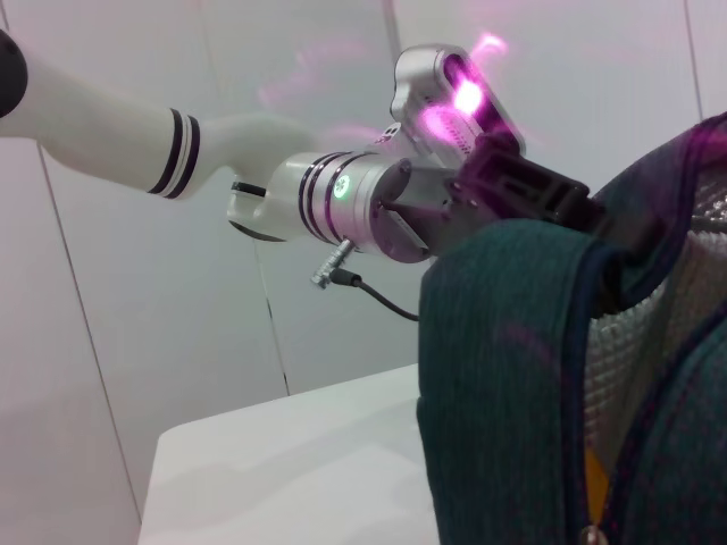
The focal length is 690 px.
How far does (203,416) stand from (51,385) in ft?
1.032

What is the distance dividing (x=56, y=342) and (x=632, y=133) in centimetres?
118.8

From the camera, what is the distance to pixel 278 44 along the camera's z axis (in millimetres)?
1335

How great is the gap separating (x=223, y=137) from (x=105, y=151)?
0.240ft

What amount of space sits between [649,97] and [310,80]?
0.794m

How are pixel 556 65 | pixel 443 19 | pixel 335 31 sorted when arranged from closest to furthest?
pixel 556 65, pixel 443 19, pixel 335 31

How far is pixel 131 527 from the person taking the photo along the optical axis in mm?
1501

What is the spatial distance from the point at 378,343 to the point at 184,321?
0.410 metres

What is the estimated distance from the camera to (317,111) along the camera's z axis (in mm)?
1366

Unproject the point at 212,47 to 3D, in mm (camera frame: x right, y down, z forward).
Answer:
(-303, -437, 1328)

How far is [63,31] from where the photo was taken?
4.273 ft

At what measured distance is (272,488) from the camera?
1.755 ft

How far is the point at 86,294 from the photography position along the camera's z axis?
1415 mm

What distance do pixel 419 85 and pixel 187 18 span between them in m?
1.074

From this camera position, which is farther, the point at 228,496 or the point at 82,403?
the point at 82,403

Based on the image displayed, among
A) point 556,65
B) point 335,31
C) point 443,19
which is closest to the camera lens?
point 556,65

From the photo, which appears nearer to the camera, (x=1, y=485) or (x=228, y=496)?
(x=228, y=496)

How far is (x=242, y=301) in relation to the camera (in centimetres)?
144.1

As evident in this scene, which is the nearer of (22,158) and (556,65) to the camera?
(556,65)

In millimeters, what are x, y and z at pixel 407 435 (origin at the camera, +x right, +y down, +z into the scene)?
(31, 137, 587)

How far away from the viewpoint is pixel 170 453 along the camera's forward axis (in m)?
0.642

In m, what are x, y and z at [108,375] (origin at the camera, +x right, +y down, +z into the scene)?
(-0.548, 0.210, 1.445)

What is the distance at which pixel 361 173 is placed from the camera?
36.7cm
